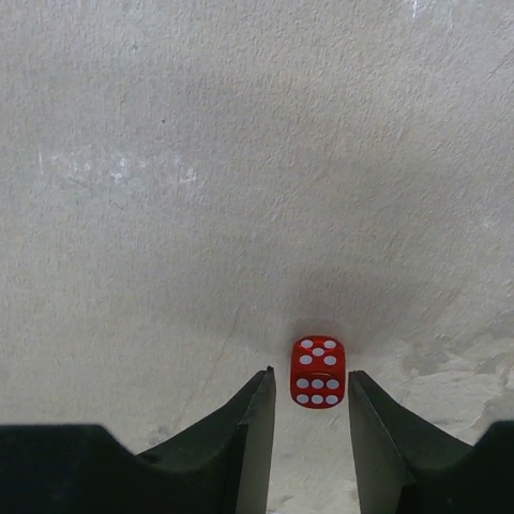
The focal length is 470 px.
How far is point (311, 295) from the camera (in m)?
0.151
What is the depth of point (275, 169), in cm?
12.9
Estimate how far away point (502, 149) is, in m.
0.126
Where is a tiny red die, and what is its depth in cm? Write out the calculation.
Position in the image: (318, 352)
Opposite edges: (318, 336), (318, 408)
Size in the image = 408 - 336 = 72 px
True size: about 2.5 cm
Distance from the camera = focal length * true size / size in the image = 470 * 2.5 / 72 = 16.3 cm
